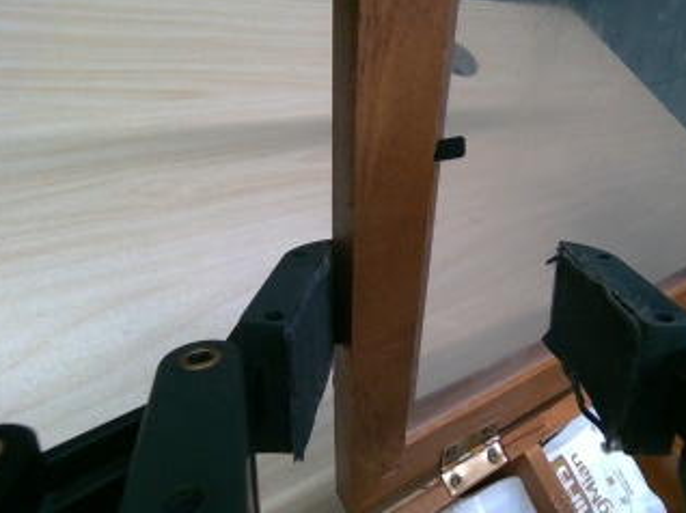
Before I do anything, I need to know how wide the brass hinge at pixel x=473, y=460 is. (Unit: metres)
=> That'd be about 0.012 metres.
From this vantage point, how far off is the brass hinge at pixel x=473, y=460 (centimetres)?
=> The brass hinge at pixel x=473, y=460 sits about 14.0 centimetres away.
